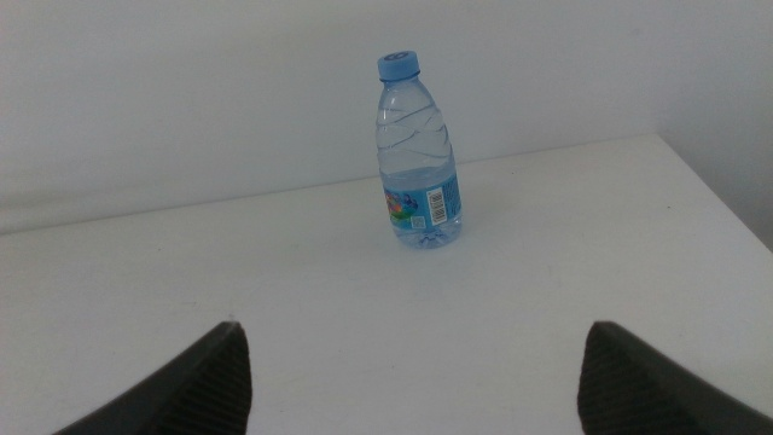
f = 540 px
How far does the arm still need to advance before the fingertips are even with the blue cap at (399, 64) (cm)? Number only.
34.2
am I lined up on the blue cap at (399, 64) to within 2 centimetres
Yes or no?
no
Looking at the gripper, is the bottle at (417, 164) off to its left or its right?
right
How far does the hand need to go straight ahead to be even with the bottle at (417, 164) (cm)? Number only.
34.2
